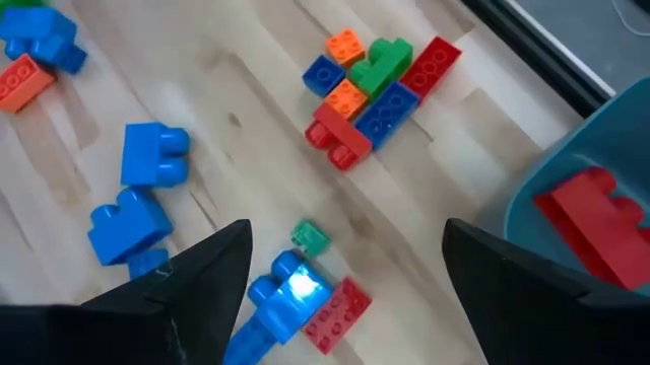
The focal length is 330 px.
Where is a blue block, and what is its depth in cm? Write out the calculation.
Pixel: (156, 143)
Edge pixels: (154, 185), (156, 121)
Size in the image = √((156 - 154)² + (185 - 121)²) = 64 px
Physical size ≈ 6.6 cm
Depth = focal length × physical size / size in the image = 330 × 6.6 / 64 = 34.0 cm
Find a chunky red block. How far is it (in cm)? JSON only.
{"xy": [594, 219], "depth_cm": 27.1}
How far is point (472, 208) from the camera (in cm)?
31.9
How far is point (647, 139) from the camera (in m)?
0.258
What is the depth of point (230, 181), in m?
0.348
